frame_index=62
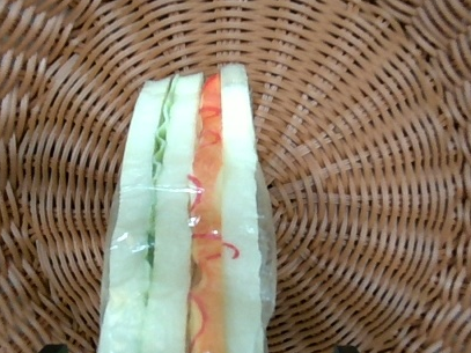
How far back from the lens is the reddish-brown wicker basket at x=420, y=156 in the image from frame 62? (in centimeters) 20.8 cm.
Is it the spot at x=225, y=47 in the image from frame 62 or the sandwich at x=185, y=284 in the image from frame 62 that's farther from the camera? The spot at x=225, y=47 in the image from frame 62.
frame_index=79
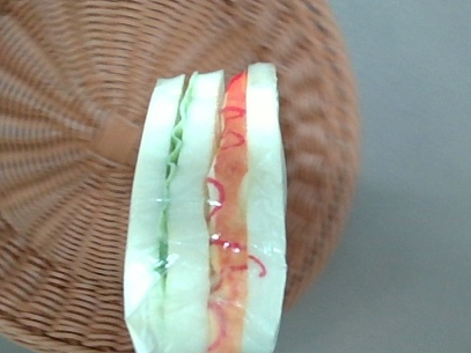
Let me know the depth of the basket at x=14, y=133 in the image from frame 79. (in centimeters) 30.7 cm.
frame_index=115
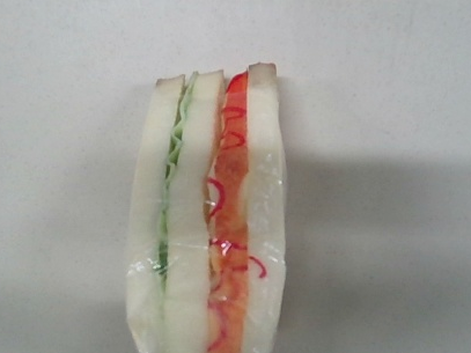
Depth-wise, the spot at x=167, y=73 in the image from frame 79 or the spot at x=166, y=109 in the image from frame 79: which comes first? The spot at x=166, y=109 in the image from frame 79.
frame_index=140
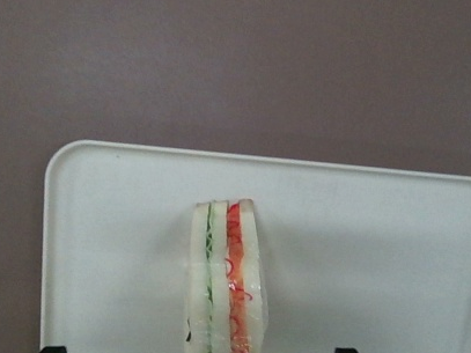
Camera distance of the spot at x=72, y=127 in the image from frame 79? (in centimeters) 30.6 cm.
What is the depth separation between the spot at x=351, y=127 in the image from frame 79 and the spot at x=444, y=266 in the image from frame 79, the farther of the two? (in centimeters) 7.2 cm.
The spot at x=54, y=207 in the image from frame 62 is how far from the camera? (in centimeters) 22.5 cm.
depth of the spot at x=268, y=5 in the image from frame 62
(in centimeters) 20.8 cm.
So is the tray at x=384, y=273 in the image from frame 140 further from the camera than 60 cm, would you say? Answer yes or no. No.
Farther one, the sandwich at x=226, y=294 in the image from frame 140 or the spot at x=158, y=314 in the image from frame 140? The spot at x=158, y=314 in the image from frame 140.
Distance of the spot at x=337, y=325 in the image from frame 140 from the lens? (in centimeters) 37.5 cm.
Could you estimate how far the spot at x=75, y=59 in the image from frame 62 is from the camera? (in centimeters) 21.5 cm.
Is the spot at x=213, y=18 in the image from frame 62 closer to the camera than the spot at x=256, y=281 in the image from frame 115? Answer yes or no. No.
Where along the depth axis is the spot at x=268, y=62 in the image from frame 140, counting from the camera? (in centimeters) 35.6 cm.
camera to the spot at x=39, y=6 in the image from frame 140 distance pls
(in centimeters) 34.8 cm.
